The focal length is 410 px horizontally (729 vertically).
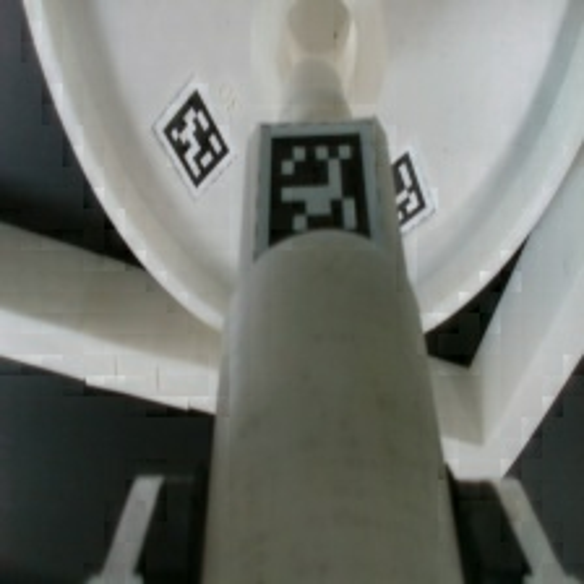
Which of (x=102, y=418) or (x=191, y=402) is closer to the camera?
(x=191, y=402)

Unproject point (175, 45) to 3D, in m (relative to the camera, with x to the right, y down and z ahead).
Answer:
(-0.046, -0.052, 0.158)

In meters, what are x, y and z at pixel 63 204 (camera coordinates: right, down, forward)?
(-0.109, -0.022, 0.195)

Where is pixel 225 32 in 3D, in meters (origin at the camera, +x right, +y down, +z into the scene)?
(-0.027, -0.054, 0.155)

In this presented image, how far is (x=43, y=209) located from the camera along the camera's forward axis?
0.197 metres

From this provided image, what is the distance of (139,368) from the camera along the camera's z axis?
19.7 centimetres

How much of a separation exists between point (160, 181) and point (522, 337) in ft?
0.556

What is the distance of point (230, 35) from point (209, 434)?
157 mm

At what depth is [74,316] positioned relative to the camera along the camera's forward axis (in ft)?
0.633

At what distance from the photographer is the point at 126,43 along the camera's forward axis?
0.158 m

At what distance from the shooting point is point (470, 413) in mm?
222

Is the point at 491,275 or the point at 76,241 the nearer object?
the point at 491,275

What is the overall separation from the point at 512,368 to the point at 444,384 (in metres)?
0.038

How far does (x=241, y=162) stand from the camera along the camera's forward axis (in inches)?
7.02

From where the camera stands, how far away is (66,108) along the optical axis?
0.520 feet

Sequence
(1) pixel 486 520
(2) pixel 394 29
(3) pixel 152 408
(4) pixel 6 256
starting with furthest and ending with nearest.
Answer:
(3) pixel 152 408, (4) pixel 6 256, (2) pixel 394 29, (1) pixel 486 520

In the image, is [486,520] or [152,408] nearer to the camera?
[486,520]

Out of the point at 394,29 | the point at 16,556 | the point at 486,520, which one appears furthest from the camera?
the point at 16,556

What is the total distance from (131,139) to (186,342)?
6.0cm

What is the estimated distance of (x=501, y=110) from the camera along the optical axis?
0.539 ft

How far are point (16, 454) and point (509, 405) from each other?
308 mm

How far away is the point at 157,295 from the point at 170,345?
0.018m

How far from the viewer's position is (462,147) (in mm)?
172
